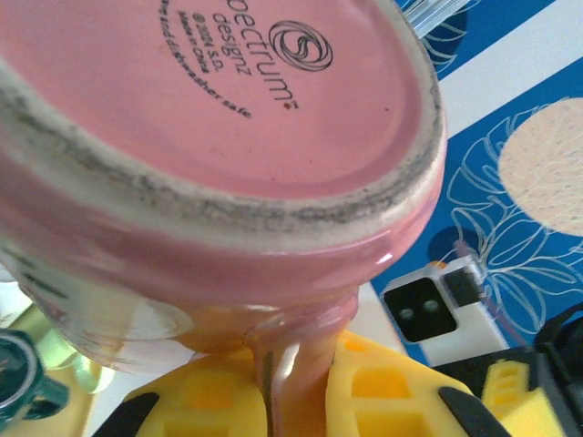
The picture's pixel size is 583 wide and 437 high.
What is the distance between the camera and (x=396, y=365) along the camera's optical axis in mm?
71

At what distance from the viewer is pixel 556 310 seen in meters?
0.617

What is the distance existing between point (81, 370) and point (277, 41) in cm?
40.3

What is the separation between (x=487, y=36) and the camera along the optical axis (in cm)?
67.2

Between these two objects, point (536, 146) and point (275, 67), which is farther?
point (536, 146)

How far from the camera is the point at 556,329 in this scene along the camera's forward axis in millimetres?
267

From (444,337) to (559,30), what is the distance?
666 mm

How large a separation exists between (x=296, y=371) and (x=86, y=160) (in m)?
0.047

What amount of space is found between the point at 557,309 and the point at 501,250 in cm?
13.1

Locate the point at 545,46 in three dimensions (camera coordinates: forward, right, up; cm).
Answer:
(62.9, 44.9, 30.4)

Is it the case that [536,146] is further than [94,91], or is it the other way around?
[536,146]

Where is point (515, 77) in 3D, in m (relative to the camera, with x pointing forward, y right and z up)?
(0.652, 0.410, 0.258)

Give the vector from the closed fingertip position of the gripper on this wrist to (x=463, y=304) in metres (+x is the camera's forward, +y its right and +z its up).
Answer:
(0.140, 0.111, -0.022)

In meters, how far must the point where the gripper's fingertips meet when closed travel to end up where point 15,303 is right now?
0.274

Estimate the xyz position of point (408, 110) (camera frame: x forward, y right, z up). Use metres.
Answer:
(0.067, 0.022, 0.020)

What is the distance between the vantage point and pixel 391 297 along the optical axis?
248 millimetres

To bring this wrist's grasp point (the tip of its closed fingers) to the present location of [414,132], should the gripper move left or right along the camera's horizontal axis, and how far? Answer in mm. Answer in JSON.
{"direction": "right", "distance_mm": 21}

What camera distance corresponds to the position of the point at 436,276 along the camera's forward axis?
0.235 meters

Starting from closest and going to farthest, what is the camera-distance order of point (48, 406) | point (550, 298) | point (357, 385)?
point (357, 385)
point (48, 406)
point (550, 298)

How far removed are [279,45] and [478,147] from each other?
2.361ft

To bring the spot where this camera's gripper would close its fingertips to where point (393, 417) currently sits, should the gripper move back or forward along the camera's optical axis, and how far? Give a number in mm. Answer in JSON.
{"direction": "back", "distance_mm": 36}

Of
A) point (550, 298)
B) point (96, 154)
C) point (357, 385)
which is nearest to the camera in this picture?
point (96, 154)

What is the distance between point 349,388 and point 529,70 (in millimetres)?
772

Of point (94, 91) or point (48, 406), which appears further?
point (48, 406)

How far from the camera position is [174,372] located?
70 millimetres

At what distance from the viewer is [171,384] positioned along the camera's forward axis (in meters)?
0.066

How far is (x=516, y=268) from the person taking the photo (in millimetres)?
647
